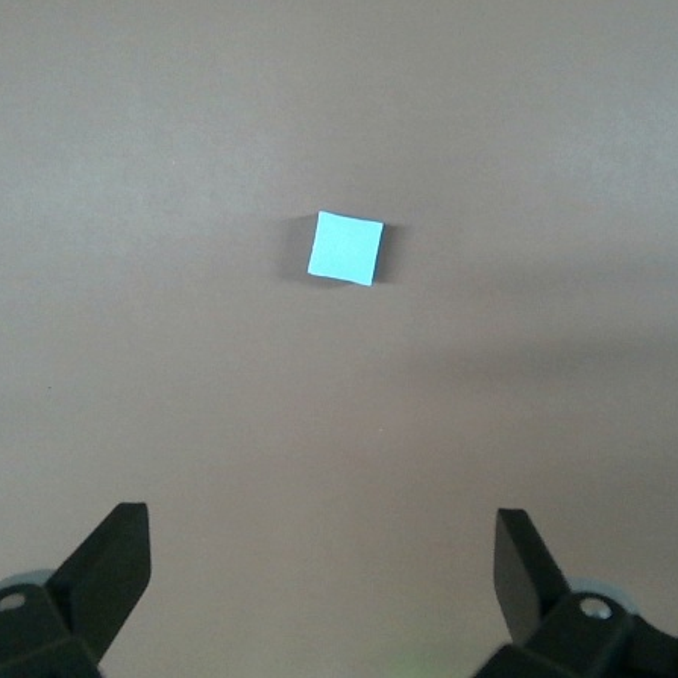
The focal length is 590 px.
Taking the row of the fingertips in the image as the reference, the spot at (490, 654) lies below it.
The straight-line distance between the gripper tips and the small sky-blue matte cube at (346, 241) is 0.40 m.
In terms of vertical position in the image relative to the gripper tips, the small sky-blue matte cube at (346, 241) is further up.
